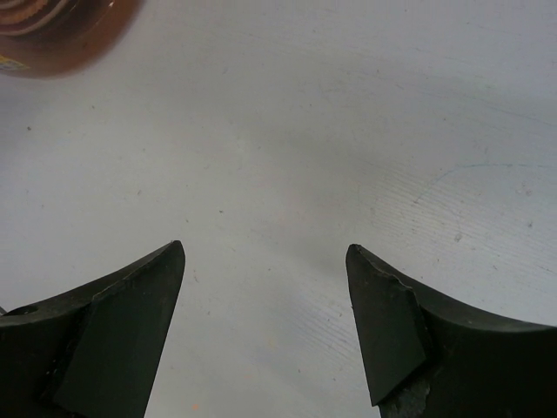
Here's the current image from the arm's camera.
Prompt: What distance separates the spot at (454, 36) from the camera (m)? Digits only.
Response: 0.265

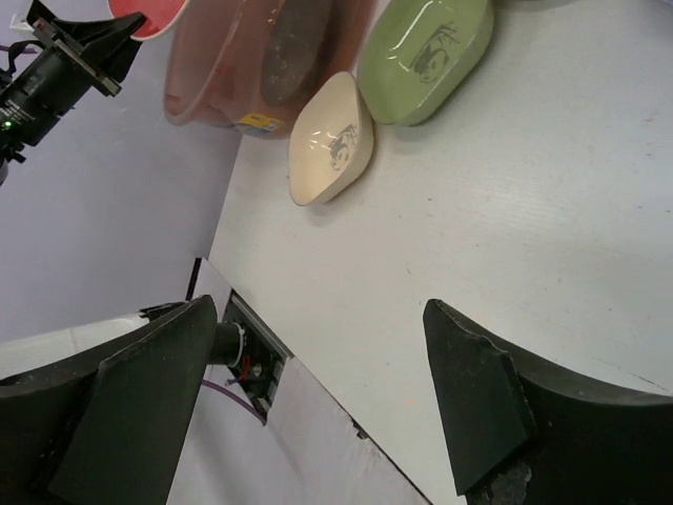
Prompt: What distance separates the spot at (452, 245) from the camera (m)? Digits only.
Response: 0.342

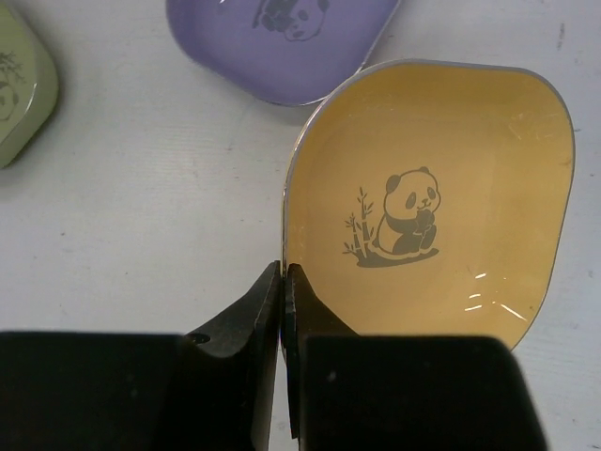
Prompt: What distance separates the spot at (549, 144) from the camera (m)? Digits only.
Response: 0.170

